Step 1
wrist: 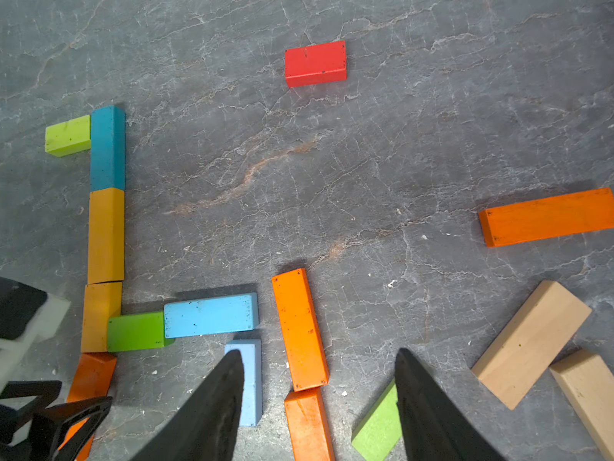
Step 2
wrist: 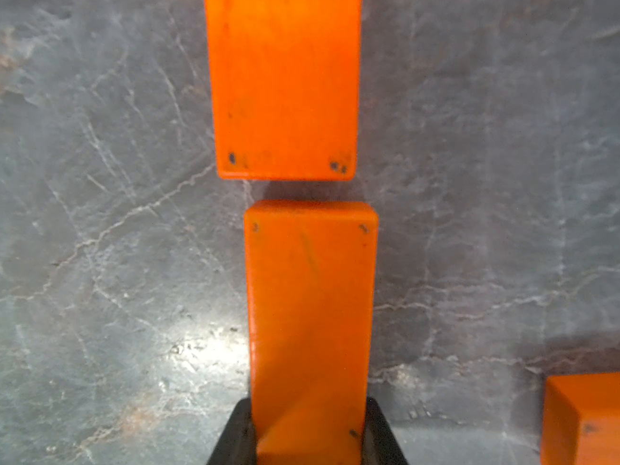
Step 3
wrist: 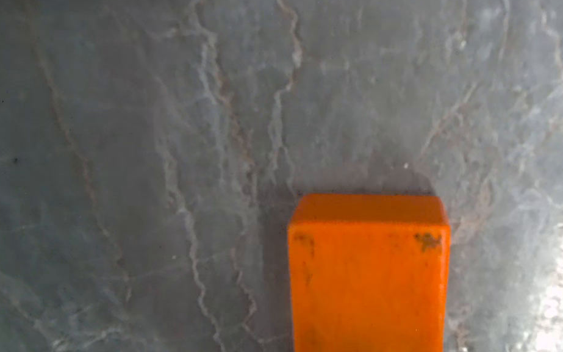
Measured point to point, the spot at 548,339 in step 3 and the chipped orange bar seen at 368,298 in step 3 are 4.9cm apart.
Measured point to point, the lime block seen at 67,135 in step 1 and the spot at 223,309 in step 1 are 26.7cm apart.
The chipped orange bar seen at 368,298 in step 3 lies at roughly 7.3cm from the camera.
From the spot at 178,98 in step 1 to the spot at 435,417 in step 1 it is 34.4cm.
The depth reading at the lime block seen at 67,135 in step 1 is 30.4cm.
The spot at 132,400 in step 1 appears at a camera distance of 26.3cm.
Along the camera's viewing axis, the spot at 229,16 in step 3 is 8.1cm out.
